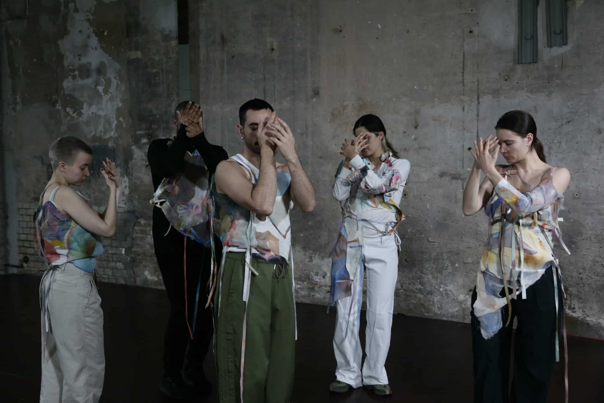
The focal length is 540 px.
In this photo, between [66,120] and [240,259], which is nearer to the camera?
[240,259]

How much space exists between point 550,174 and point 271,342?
1.39m

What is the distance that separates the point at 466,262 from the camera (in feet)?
14.9

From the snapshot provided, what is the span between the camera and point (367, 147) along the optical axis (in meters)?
3.27

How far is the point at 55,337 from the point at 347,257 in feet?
5.25

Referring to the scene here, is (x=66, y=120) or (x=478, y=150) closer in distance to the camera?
(x=478, y=150)

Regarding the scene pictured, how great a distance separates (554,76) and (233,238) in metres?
3.17

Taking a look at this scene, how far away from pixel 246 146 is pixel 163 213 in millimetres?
932

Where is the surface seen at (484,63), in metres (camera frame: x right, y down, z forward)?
(1.48, -1.12, 4.40)

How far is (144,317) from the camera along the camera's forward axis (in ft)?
15.8

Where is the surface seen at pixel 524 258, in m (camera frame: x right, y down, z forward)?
(0.94, 0.24, 2.29)

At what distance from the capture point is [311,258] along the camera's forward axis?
530 cm

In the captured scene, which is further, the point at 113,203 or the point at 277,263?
the point at 113,203

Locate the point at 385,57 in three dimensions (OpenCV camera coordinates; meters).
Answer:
(0.74, -1.28, 4.80)

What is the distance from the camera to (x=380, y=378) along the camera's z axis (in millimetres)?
3121

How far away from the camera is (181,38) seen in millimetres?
5801

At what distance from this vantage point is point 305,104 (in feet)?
17.1

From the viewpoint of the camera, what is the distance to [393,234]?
3.20 metres

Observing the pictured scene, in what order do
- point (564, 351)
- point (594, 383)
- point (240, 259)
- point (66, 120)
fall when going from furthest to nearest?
point (66, 120) > point (564, 351) > point (594, 383) > point (240, 259)

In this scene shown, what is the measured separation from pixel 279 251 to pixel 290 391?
0.55 m

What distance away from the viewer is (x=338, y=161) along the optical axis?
5.11 metres

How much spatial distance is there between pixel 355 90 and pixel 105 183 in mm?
3404

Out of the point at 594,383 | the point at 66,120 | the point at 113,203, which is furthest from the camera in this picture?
the point at 66,120
